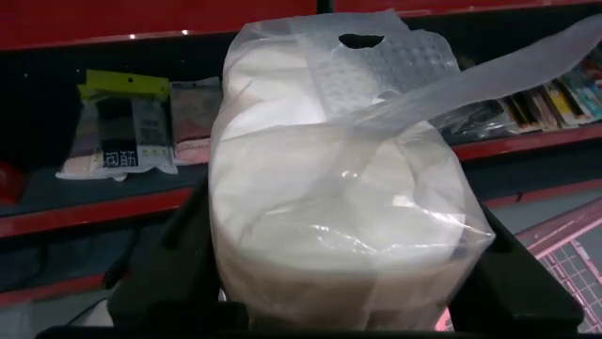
So which is further, the point at (40,86) or the point at (497,177)? Answer: point at (497,177)
So which is further, the point at (555,174) or the point at (20,245)? Answer: point at (555,174)
So which is further, the point at (499,197) or the point at (67,77)? Answer: point at (499,197)
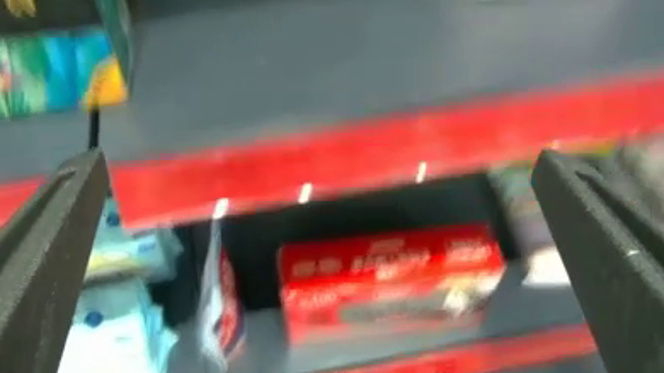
So which is further, the point at (498,288) or the point at (38,41)? Answer: point at (498,288)
So which is further, the point at (307,50) or the point at (203,232)? Answer: point at (203,232)
So which is further, the point at (319,72) or the point at (5,17)? Answer: point at (319,72)
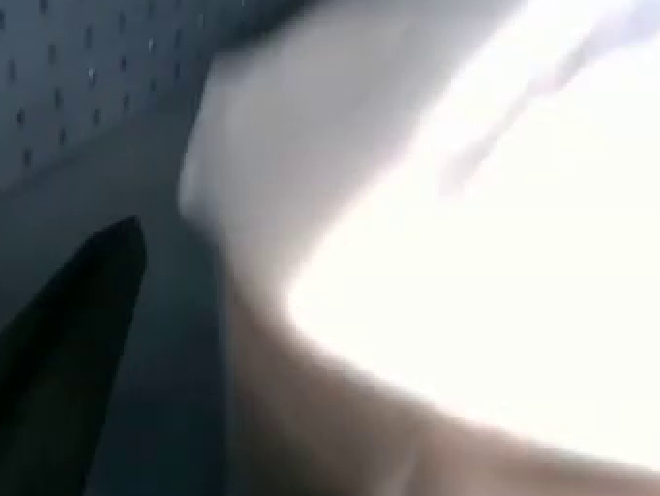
So which is further, the point at (270,16) or the point at (103,64)? Answer: point at (270,16)
So which is further, the point at (165,18) or the point at (37,270)? Answer: point at (165,18)
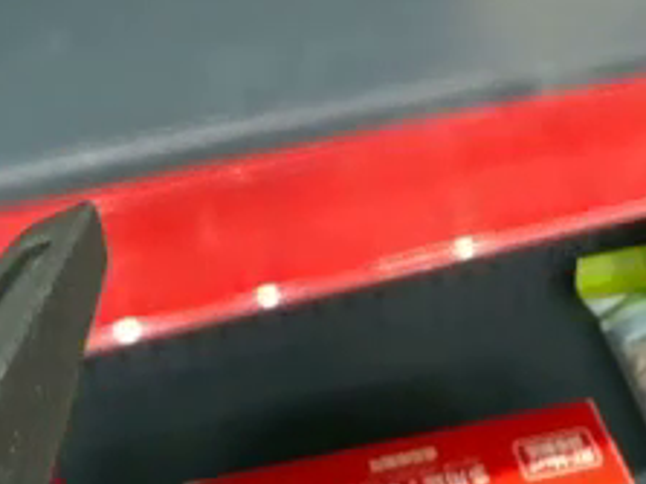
So which is further, the point at (68,175) or the point at (349,421)? Answer: point at (349,421)
So which is further, the point at (210,404) or the point at (265,198)? Answer: point at (210,404)
